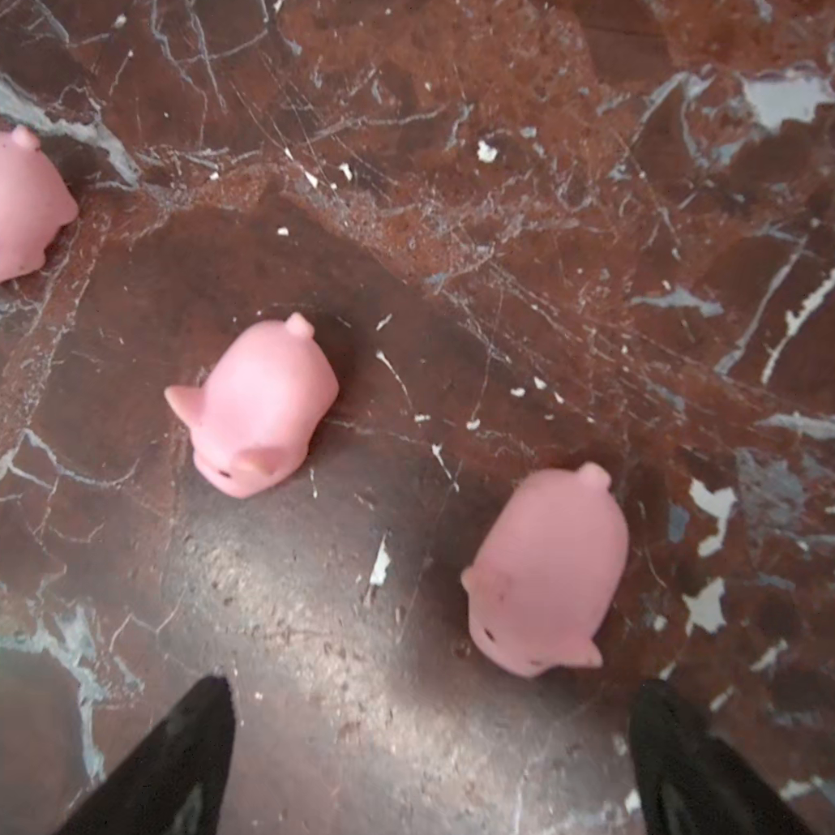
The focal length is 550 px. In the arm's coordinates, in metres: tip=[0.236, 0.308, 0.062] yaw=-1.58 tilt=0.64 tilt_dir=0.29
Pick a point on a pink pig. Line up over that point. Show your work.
Pink pig: pixel (539, 580)
Spot straight below the gripper: (462, 622)
Gap right in the picture ≈ 0.021 m
Gap up in the picture ≈ 0.015 m
Picture right, in the arm's axes = (cos(yaw), sin(yaw)) = (cos(-1.58), sin(-1.58)) = (-0.009, -1.000)
Picture up, in the arm's axes = (-sin(yaw), cos(yaw)) = (1.000, -0.009)
Move = gap right × picture right + gap up × picture up = 0.021 × (-0.009, -1.000) + 0.015 × (1.000, -0.009) = (0.015, -0.021) m
Goal = tip + move = (0.236, 0.308) + (0.015, -0.021) = (0.251, 0.287) m
Distance to move = √(0.015² + (-0.021)²) = 0.026 m
Lined up already (within 0.02 m)? 0.026 ≥ 0.02, so no
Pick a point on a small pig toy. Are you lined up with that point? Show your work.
Small pig toy: pixel (253, 415)
Spot straight below the gripper: (462, 622)
Gap right in the picture ≈ -0.047 m
Gap up in the picture ≈ 0.051 m
Picture right, in the arm's axes = (cos(yaw), sin(yaw)) = (cos(-1.58), sin(-1.58)) = (-0.009, -1.000)
Picture up, in the arm's axes = (-sin(yaw), cos(yaw)) = (1.000, -0.009)
Move = gap right × picture right + gap up × picture up = -0.047 × (-0.009, -1.000) + 0.051 × (1.000, -0.009) = (0.051, 0.047) m
Goal = tip + move = (0.236, 0.308) + (0.051, 0.047) = (0.287, 0.355) m
Distance to move = √(0.051² + 0.047²) = 0.069 m
Lined up (within 0.02 m)? 0.069 ≥ 0.02, so no
